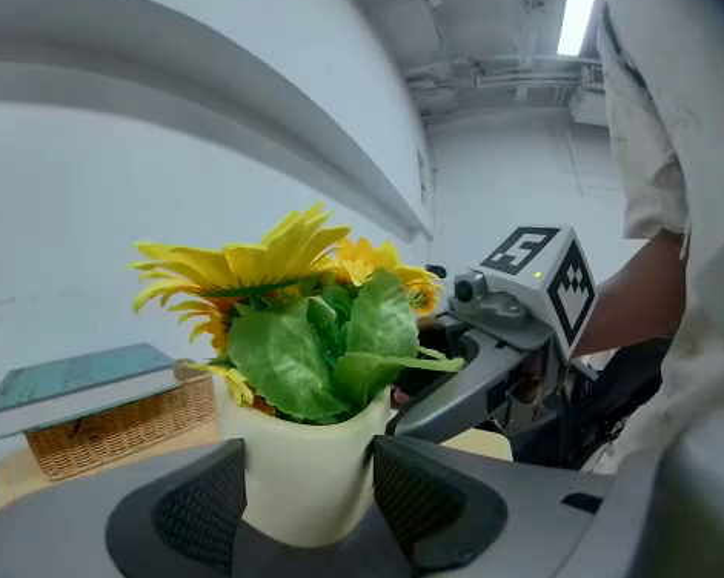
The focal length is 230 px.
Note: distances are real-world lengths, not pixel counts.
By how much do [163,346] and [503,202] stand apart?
3.212 meters

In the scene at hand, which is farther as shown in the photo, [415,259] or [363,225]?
[415,259]

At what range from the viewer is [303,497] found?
0.237ft

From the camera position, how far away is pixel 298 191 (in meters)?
0.755

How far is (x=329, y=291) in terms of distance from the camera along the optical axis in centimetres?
10.4

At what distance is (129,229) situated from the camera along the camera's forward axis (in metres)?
0.293

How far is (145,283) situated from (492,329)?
20.35 inches

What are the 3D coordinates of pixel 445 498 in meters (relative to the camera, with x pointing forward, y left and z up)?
(0.051, -0.027, -0.058)

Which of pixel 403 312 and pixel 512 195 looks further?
pixel 512 195

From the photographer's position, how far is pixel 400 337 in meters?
0.099

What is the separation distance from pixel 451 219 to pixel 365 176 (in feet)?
6.587

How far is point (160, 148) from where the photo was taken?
0.335m

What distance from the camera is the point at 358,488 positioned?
0.278ft

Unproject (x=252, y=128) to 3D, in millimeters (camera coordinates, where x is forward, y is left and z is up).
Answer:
(559, 282, 468)

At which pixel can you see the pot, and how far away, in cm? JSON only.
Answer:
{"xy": [305, 469], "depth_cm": 7.2}

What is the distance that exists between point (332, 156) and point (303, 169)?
6.77 inches

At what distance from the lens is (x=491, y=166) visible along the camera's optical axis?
258.6 centimetres

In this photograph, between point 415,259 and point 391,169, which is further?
point 415,259
